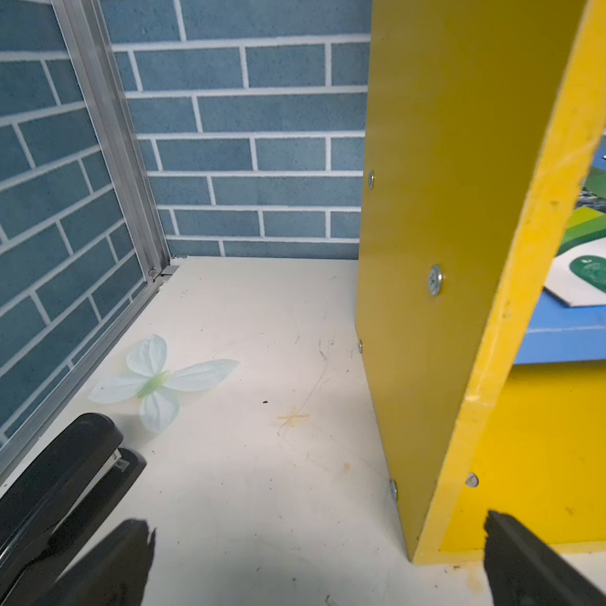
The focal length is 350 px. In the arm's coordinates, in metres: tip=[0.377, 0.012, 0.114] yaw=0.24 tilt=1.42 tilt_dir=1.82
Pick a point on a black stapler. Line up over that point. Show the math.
Black stapler: at (46, 516)
Spot straight below the gripper: below the picture
Offset right in the picture: about -0.136 m
Offset up in the picture: about 0.042 m
Picture right, in the arm's axes = (cos(yaw), sin(yaw)) = (cos(0.24), sin(0.24)) = (0.971, 0.238)
Picture up, in the arm's axes = (-sin(yaw), cos(yaw)) = (-0.238, 0.971)
Move = offset right * picture right + offset up * picture up = -0.136 * (0.971, 0.238) + 0.042 * (-0.238, 0.971) = (-0.142, 0.008) m
New position = tip + move = (0.377, 0.012) + (-0.142, 0.008) = (0.235, 0.020) m
Distance to move = sqrt((-0.142)^2 + 0.008^2) = 0.142 m
Lined up before the move (within 0.02 m)? 0.142 >= 0.02, so no
